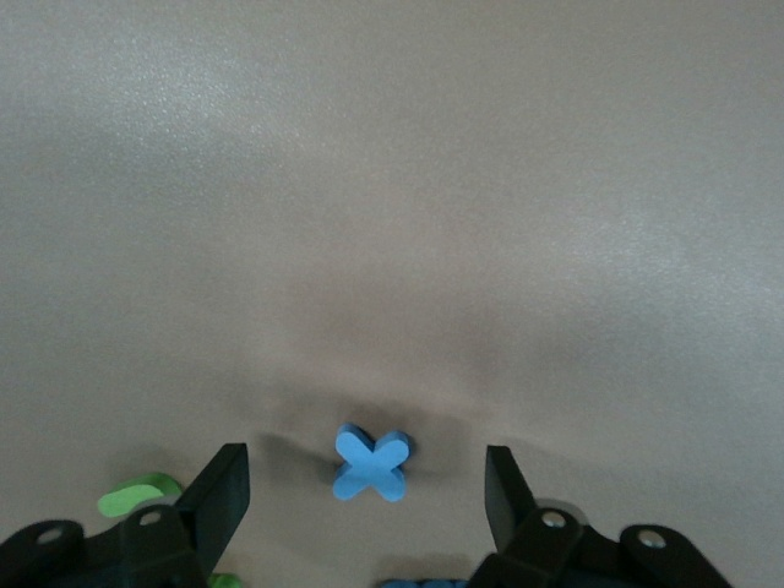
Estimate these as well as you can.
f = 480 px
the blue letter alignment move from the gripper axis: 0.2 centimetres right, 0.8 centimetres up
